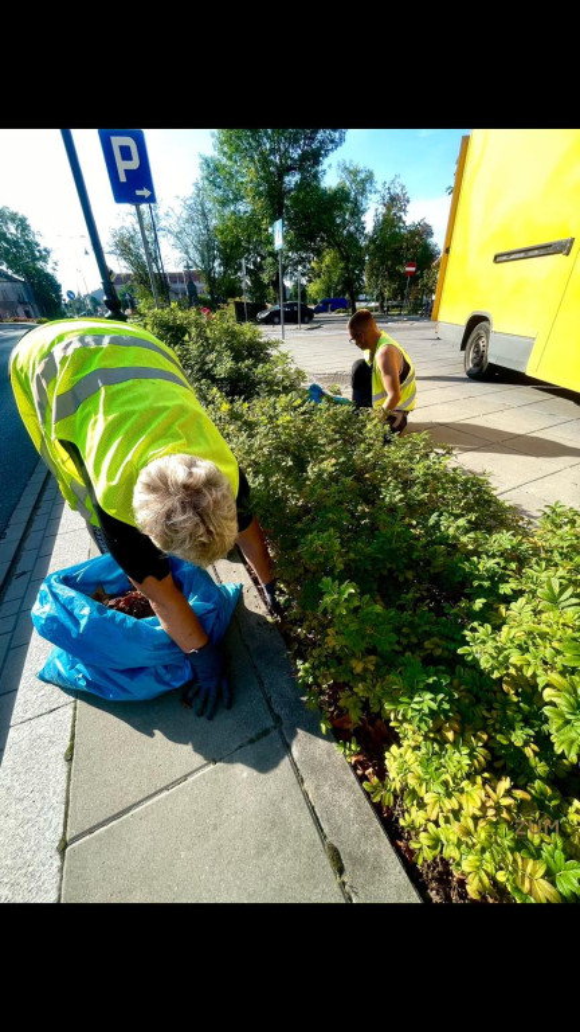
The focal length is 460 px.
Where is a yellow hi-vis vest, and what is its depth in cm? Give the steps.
Pixel: (109, 407)
Opposite edges: (18, 343), (235, 493)
Span in the image = √((235 - 18)² + (493 - 343)²) = 264 px
True span ≈ 60.4 cm
Distance = focal length × true span / span in the image = 460 × 60.4 / 264 = 105.2 cm
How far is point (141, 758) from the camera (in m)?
1.104
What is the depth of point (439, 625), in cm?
100.5
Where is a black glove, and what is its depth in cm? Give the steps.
Pixel: (207, 681)
Opposite edges: (207, 718), (208, 641)
Span in the image = √((208 - 207)² + (718 - 641)²) = 77 px
True span ≈ 20.1 cm
Distance = focal length × true span / span in the image = 460 × 20.1 / 77 = 120.1 cm
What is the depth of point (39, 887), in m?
0.912
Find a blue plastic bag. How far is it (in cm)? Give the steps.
Pixel: (121, 636)
Opposite edges: (43, 636), (231, 617)
Span in the image = √((231 - 43)² + (636 - 617)²) = 189 px
True span ≈ 50.6 cm
Distance = focal length × true span / span in the image = 460 × 50.6 / 189 = 123.2 cm
